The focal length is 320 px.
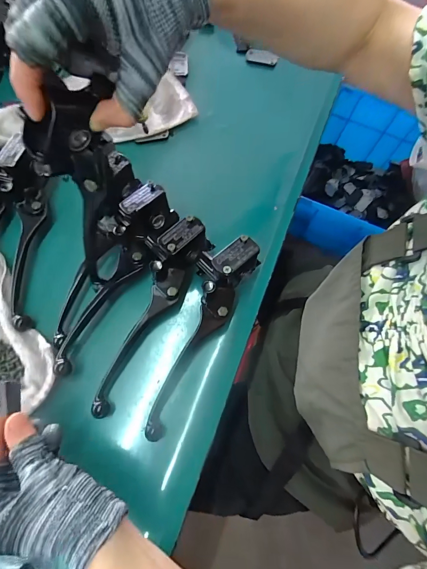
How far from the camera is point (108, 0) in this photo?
0.173 metres

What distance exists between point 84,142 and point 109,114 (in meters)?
0.030

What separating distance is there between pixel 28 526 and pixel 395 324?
11.87 inches

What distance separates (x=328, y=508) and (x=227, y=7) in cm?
53.0

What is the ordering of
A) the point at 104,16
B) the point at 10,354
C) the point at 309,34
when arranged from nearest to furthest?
1. the point at 104,16
2. the point at 309,34
3. the point at 10,354

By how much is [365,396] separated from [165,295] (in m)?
0.220

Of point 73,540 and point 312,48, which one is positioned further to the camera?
point 312,48

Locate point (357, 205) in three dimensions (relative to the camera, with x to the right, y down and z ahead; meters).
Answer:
(0.400, -0.220, 0.883)

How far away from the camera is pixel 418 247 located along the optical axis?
0.238 m

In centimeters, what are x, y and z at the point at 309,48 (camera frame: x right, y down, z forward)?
(8.7, -21.4, 28.9)

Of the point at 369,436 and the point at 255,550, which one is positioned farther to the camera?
the point at 255,550

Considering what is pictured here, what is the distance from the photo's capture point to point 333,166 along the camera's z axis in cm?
91.7

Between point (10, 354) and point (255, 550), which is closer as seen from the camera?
point (10, 354)

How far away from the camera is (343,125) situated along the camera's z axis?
0.872 meters

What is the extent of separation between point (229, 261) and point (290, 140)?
0.306m

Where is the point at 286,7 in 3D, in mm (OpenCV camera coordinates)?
(58, -218, 250)

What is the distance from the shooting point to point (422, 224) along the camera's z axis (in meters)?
0.241

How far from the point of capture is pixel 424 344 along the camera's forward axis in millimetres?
210

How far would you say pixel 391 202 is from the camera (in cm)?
88.6

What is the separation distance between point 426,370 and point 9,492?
31.3 centimetres

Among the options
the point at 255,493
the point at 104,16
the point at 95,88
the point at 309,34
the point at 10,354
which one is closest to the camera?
the point at 104,16

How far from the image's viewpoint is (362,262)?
0.943ft

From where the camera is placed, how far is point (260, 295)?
39.9cm
